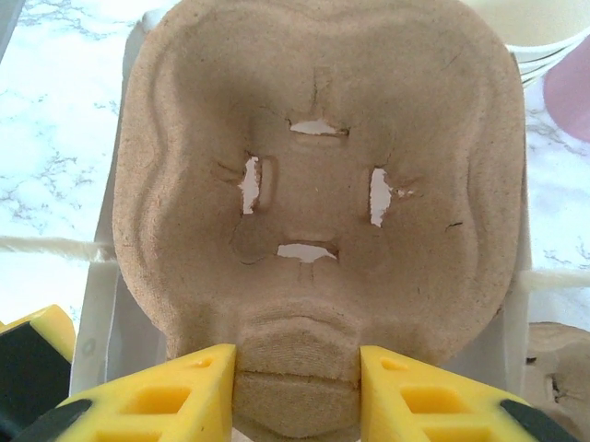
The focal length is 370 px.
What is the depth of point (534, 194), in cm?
34.3
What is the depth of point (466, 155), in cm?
9.4
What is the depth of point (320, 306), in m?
0.090
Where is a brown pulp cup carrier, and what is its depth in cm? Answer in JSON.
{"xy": [313, 212], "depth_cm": 12.6}
